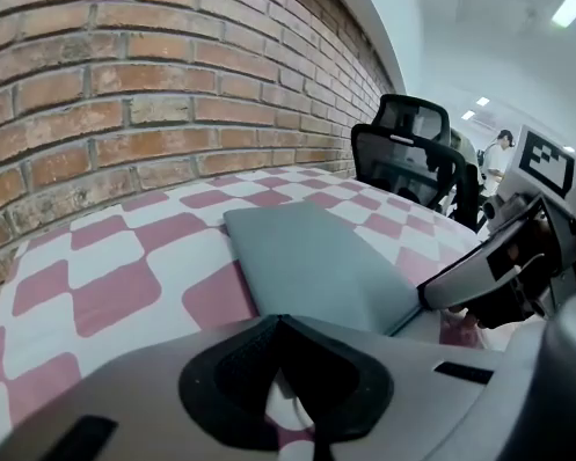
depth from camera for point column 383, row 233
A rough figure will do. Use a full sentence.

Looking through the camera, point column 383, row 233 is about 27 cm away.

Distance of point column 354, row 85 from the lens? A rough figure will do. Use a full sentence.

The scene depth at point column 354, row 85 is 69 cm.

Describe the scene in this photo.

A flat grey-green rectangular object, like a notebook or folder, lies on a table with a pink and white covering, with a brick wall behind it. Gripper parts fill the bottom of the view, and another device with a black and white square marker reaches in from the right. A black mesh-backed office chair and a person in a cap are in the background of a bright room.

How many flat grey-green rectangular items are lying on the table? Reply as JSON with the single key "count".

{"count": 1}

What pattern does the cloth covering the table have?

A wavy checkerboard pattern

